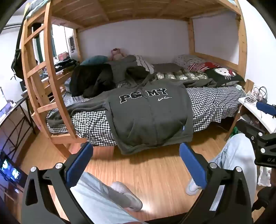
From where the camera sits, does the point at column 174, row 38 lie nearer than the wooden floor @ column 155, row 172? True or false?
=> False
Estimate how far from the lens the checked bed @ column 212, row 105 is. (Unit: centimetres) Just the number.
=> 62.1
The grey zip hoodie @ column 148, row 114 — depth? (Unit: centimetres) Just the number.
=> 60.8
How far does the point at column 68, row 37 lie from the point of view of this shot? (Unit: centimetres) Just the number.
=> 114.8
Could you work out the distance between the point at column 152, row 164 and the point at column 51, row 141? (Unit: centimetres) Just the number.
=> 83.3
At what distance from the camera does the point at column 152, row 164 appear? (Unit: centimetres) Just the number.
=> 77.9
